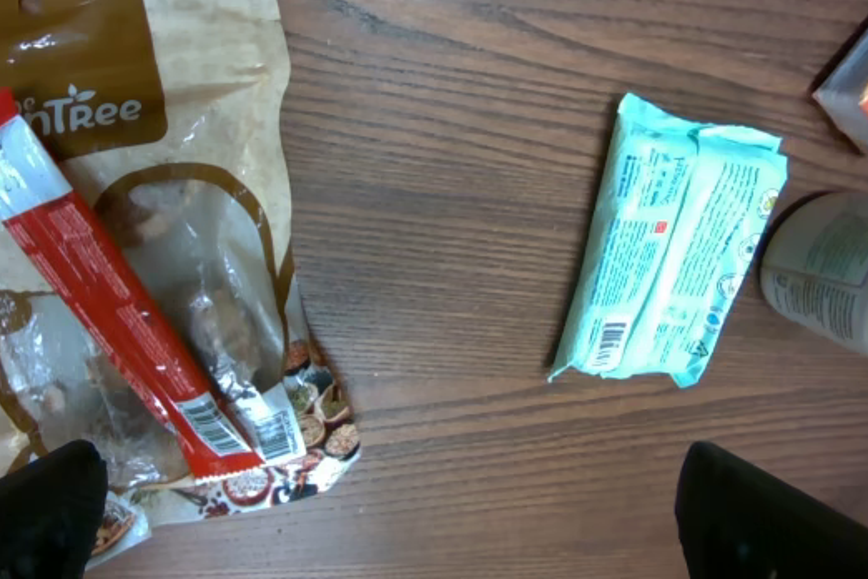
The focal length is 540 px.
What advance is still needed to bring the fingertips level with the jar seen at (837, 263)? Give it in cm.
13.9cm
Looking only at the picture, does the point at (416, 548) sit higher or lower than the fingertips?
lower
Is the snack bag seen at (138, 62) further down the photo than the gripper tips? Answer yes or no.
no
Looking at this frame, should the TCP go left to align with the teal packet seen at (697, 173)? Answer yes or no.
no
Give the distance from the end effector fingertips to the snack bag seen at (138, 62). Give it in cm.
15.8cm
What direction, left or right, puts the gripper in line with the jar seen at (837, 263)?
right
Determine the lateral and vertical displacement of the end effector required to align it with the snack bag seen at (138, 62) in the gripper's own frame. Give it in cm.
left: 8.1cm; up: 5.9cm
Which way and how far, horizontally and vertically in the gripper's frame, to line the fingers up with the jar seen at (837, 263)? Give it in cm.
right: 19.6cm; down: 2.2cm
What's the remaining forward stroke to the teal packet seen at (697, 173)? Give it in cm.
14.4cm
